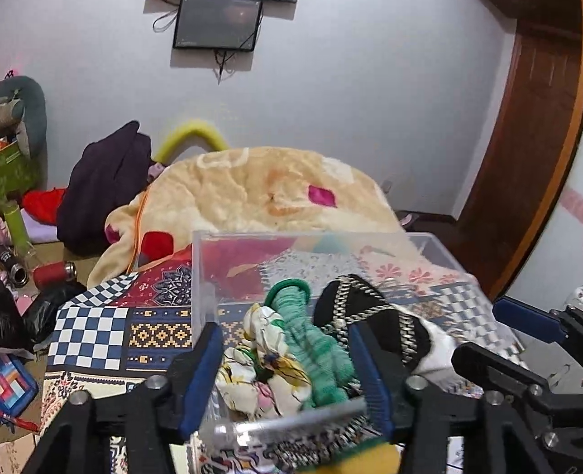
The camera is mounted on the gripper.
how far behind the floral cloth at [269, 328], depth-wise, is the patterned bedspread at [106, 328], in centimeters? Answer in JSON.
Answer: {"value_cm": 2.9}
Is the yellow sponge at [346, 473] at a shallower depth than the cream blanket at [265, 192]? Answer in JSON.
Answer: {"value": true}
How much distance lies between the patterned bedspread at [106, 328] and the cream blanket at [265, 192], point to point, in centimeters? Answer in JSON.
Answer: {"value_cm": 55.9}
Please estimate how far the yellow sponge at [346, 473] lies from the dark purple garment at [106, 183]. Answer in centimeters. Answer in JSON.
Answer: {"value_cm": 77.0}
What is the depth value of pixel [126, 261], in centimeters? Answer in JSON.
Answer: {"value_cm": 46.6}
